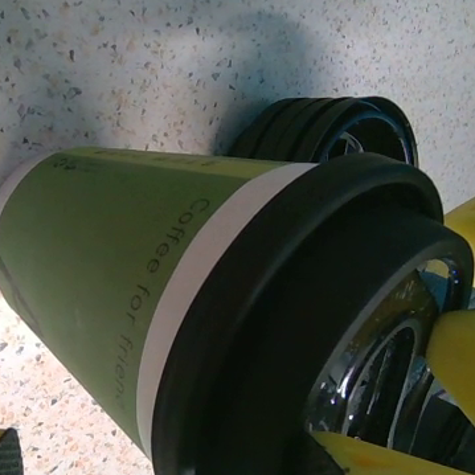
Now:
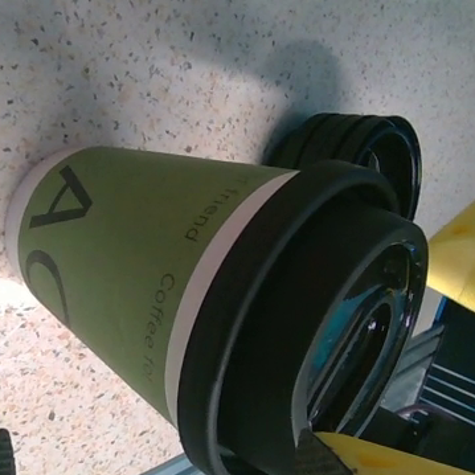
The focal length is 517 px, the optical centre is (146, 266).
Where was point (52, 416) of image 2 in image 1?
out of view
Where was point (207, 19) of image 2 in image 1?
[89, 28]
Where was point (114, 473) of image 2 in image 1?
out of view
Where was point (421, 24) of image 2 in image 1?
out of view
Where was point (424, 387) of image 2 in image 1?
out of view
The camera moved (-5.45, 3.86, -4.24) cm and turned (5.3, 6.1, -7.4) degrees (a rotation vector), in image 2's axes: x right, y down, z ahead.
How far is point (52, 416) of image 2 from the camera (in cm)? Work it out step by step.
Match in image 1: out of view, so can't triangulate
Estimated depth ≈ 23.6 cm
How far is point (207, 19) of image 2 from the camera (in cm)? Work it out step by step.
Match in image 1: (89, 28)
Lens distortion: small
With the camera's turn undone = (89, 28) rotated by (-5.3, -6.1, 7.4) degrees = (63, 72)
Disparity in x = 63 − 207 = -144 px
Pixels from centre = 63 − 146 = -83 px
Depth = (focal length × move right − pixels from centre × move ahead) ÷ disparity = (517 × (-5.45) − (-83) × (-4.24)) ÷ (-144) = (-2817.65 − 351.92) ÷ (-144) = -3169.57 ÷ (-144) = 22.0 cm
